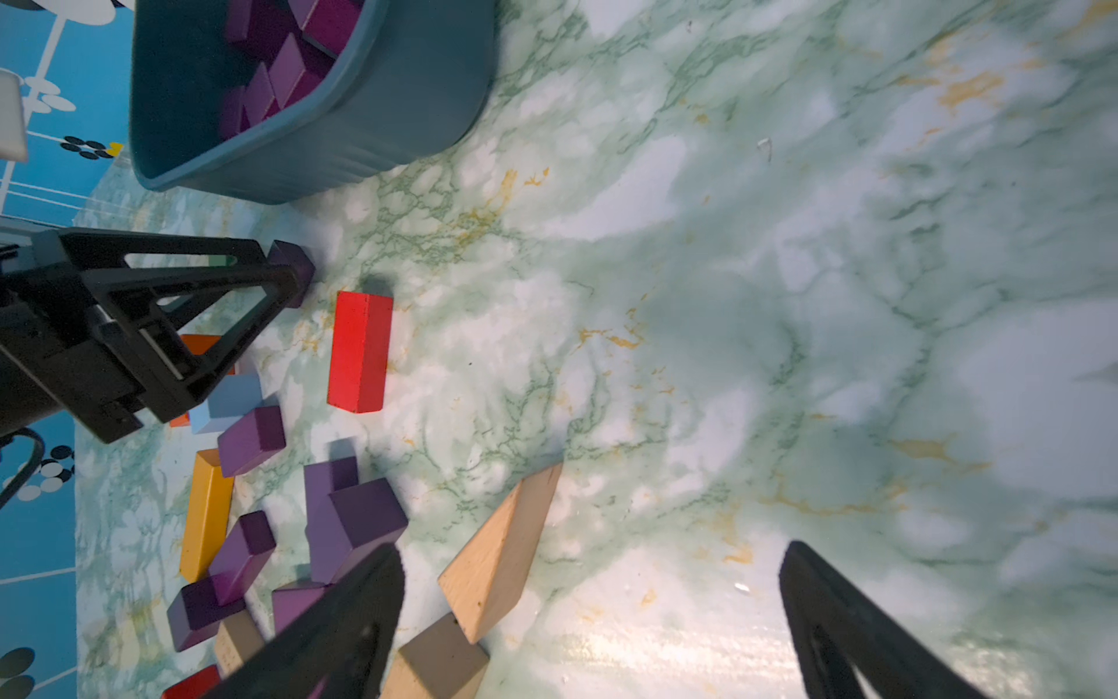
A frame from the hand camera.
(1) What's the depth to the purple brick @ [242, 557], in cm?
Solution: 25.4 cm.
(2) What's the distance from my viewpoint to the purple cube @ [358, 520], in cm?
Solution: Roughly 18.9 cm.
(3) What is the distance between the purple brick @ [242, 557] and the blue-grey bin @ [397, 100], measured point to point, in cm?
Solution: Around 28.3 cm, point to point.
